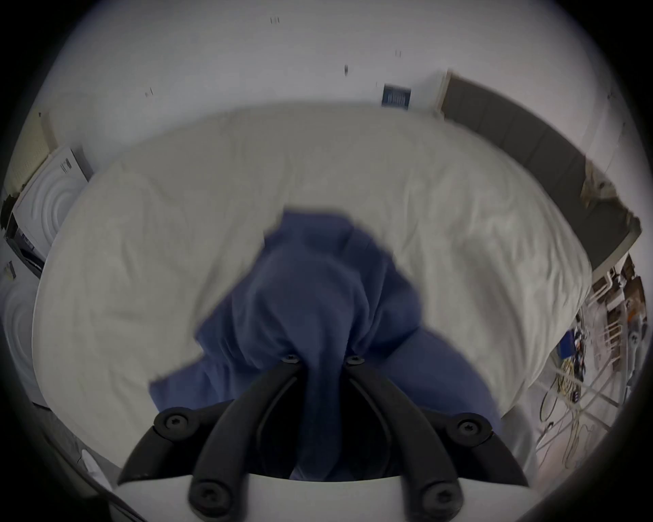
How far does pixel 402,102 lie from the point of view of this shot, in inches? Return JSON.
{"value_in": 31.5}
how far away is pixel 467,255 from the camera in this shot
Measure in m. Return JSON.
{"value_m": 0.242}
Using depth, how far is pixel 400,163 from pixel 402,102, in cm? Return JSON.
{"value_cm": 88.0}
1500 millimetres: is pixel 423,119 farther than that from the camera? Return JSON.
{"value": false}
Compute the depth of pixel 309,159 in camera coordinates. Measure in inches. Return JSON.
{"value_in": 13.3}
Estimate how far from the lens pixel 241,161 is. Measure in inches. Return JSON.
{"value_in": 13.0}
